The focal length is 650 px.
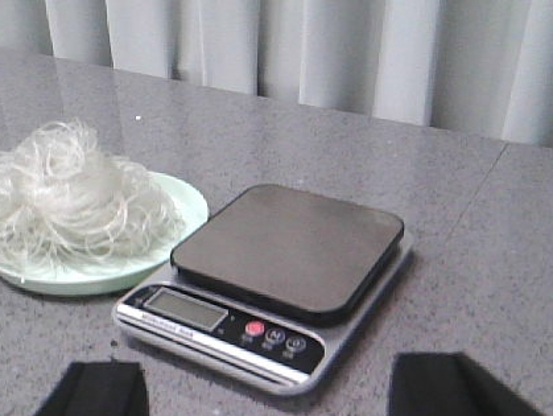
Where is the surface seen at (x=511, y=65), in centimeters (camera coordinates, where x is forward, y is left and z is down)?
(72.4, -25.4, -15.4)

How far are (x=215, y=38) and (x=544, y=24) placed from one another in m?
0.40

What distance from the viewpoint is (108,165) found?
51.4 cm

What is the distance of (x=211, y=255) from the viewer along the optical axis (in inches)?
17.97

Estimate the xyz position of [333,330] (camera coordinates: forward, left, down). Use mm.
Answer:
(408, -36, 77)

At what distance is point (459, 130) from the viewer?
775 millimetres

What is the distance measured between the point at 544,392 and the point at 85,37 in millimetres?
841

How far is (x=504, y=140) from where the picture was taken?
731mm

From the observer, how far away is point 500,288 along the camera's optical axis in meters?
0.49

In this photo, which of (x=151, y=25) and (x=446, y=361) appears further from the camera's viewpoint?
(x=151, y=25)

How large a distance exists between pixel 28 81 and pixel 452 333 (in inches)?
27.30

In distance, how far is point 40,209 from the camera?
0.48 meters

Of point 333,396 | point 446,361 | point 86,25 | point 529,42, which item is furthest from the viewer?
point 86,25

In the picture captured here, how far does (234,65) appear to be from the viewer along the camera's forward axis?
0.87 m

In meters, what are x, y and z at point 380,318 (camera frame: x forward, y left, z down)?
(0.453, -0.072, 0.077)

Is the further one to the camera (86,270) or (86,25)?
(86,25)

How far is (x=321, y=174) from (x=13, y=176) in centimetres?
28.9

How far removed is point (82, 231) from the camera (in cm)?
48.3

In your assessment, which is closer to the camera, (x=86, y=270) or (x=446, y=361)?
(x=446, y=361)

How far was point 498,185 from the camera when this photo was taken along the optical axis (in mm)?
633

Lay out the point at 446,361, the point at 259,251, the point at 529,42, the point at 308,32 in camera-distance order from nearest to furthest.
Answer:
the point at 446,361, the point at 259,251, the point at 529,42, the point at 308,32

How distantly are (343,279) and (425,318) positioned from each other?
0.228ft

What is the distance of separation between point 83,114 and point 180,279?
41.1 cm
